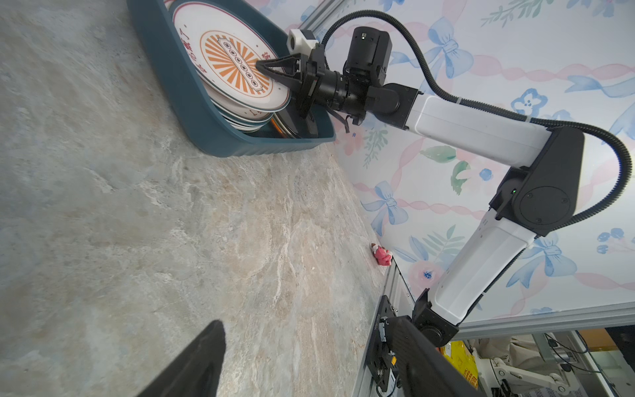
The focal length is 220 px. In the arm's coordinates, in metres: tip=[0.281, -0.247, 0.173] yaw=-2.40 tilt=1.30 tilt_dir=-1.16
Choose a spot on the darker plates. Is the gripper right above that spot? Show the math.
Darker plates: at (285, 127)
Spot straight below the gripper: (156, 358)
Gap right in the picture ~ 0.069 m
Gap up in the picture ~ 0.341 m
Picture right, in the arm's axes = (cos(yaw), sin(yaw)) = (cos(-2.40), sin(-2.40)) = (-0.737, -0.675)
Picture up, in the arm's axes = (-sin(yaw), cos(yaw)) = (0.675, -0.737)
Move = gap right * picture right + gap up * picture up = 0.069 * (-0.737, -0.675) + 0.341 * (0.675, -0.737) = (0.179, -0.298) m
Target = tip + move = (0.281, -0.247) + (0.179, -0.298) = (0.460, -0.545) m
Length of the move = sqrt(0.179**2 + (-0.298)**2) = 0.348 m
Lined up (within 0.02 m)? 0.348 >= 0.02, so no
